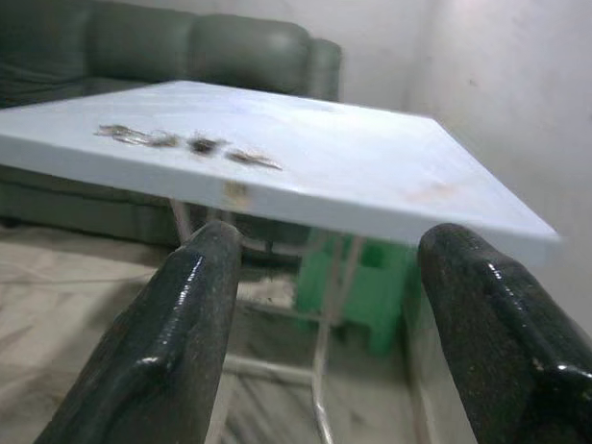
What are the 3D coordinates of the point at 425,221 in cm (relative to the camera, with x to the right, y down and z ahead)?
(14.7, -0.1, 44.2)

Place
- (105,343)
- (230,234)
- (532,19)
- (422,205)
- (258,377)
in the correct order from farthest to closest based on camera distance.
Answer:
(258,377)
(532,19)
(422,205)
(230,234)
(105,343)

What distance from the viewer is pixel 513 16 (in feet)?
2.998

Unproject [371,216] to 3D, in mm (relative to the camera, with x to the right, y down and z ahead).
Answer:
(86, -6, 445)

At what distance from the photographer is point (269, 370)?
3.307 feet

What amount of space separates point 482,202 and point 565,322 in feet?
1.552

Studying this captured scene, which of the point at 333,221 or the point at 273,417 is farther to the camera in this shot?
the point at 273,417

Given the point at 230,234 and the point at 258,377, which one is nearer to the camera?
the point at 230,234

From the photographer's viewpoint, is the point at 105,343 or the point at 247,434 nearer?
the point at 105,343

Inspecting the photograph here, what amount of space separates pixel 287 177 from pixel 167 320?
40.6 centimetres

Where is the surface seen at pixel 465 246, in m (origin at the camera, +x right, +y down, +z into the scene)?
(0.037, 0.005, 0.085)

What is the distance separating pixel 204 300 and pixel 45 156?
1.650 feet

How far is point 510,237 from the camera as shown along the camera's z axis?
44.2 cm

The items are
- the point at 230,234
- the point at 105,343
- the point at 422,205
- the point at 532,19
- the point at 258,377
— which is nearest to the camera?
the point at 105,343

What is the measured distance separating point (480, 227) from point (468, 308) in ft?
1.323

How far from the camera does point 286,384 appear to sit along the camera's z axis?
1.069 metres

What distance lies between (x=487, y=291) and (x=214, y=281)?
4.9cm

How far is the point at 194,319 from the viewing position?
2.47 inches

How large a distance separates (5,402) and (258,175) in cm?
91.2

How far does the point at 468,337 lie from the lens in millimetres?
75

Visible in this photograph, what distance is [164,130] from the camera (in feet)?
1.864

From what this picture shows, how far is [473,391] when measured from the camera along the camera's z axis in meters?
0.073

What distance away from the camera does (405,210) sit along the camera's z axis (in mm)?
440
